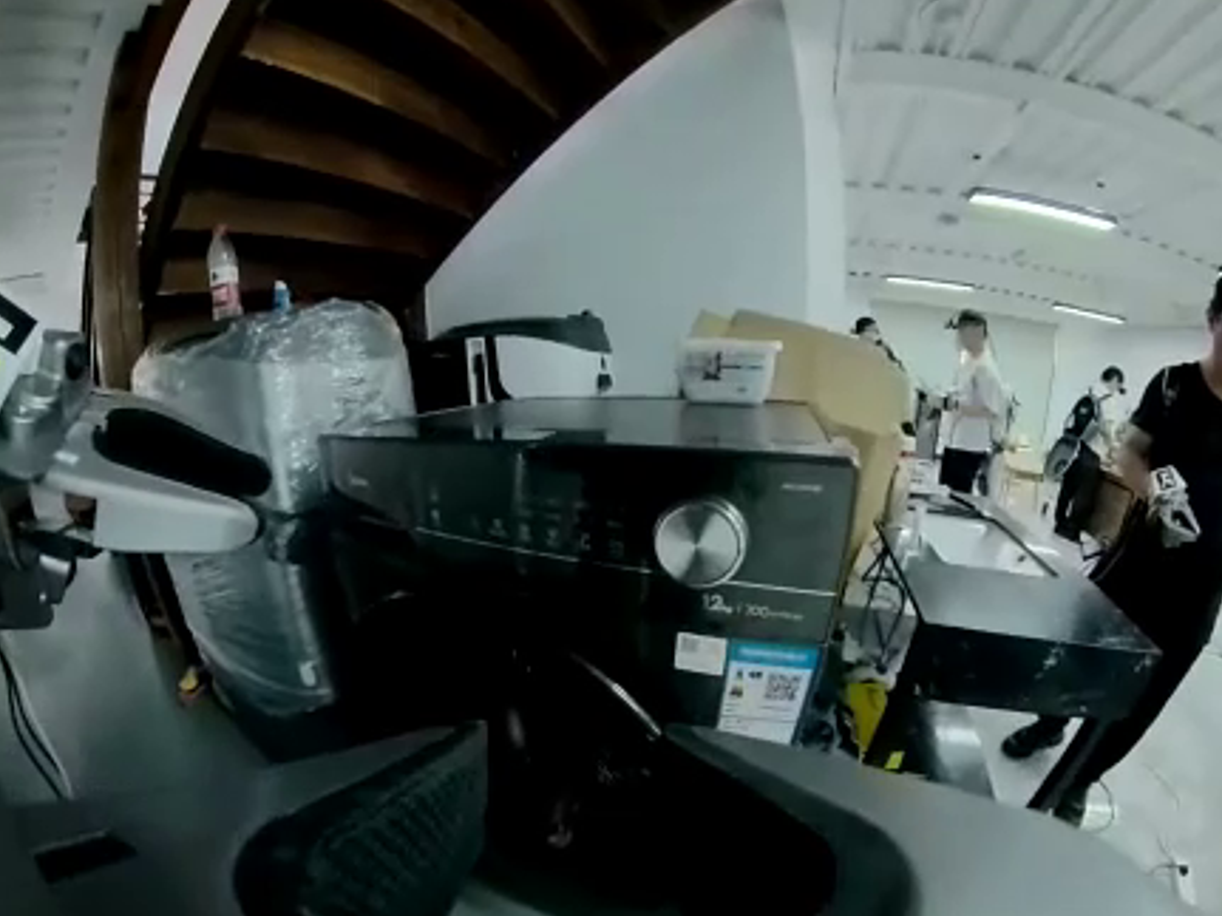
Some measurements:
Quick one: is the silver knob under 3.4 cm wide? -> No
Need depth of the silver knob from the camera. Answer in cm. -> About 28.6 cm
